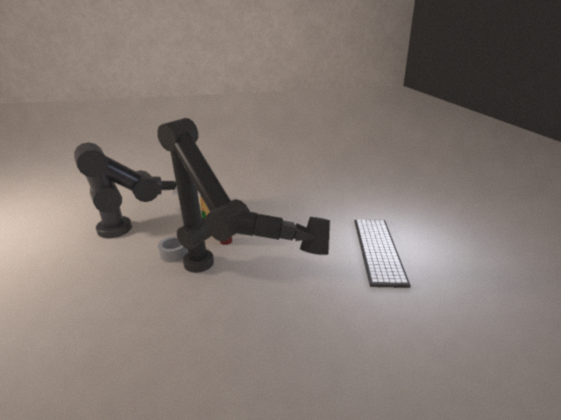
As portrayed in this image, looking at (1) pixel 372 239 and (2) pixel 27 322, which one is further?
(1) pixel 372 239

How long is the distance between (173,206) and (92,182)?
0.414 meters

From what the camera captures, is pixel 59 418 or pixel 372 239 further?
pixel 372 239

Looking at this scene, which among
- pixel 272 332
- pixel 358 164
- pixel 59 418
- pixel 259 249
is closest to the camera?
pixel 59 418

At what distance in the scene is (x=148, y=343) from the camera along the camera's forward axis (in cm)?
99.9

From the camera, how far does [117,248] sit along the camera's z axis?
1.425m

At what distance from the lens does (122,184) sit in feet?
4.827

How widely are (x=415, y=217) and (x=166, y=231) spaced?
1.079m

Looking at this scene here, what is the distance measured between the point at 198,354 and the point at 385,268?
0.676 m

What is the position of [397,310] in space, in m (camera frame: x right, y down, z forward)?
(0.353, 0.303, 1.096)

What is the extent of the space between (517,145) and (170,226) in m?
2.311

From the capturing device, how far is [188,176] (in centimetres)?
113.4

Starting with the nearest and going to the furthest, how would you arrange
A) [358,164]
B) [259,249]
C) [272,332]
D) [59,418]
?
[59,418] → [272,332] → [259,249] → [358,164]

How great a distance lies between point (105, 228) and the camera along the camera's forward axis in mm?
1490

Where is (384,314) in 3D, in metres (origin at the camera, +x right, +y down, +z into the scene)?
(0.309, 0.312, 1.081)

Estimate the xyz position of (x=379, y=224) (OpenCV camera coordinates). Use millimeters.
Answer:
(417, 61, 1521)

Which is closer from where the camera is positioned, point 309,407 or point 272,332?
point 309,407

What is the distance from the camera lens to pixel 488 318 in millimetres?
1058

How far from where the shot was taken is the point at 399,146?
2.478 m

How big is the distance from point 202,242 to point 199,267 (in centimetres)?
8.7

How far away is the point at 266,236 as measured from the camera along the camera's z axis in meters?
0.933

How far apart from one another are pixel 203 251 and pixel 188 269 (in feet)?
0.270

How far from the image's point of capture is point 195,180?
990mm
